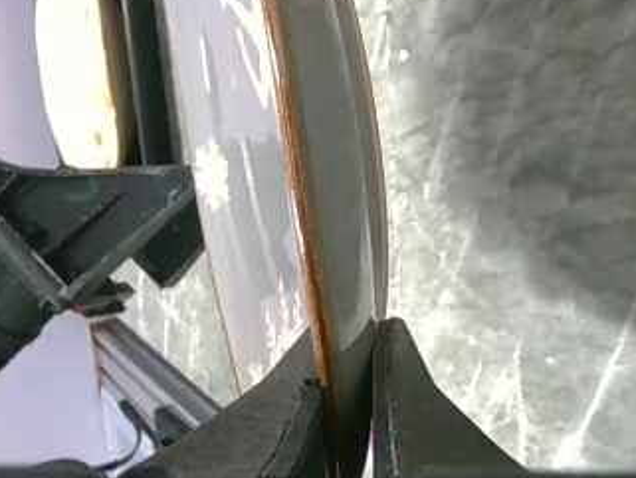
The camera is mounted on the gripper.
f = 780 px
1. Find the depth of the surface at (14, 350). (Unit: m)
0.43m
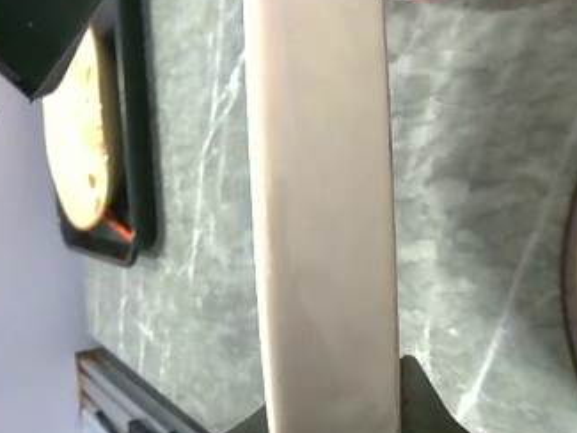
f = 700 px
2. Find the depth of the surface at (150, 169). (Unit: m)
0.59m
